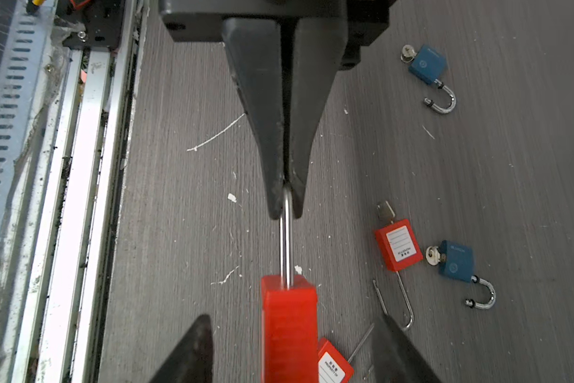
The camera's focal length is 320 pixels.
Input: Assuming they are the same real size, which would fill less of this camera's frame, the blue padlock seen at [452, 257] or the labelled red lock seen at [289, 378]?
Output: the blue padlock
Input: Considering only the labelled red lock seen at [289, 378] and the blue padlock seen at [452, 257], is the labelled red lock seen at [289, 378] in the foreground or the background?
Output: the foreground
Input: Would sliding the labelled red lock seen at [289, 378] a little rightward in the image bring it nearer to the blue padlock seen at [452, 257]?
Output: yes
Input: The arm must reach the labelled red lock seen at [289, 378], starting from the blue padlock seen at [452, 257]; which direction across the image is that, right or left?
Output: left
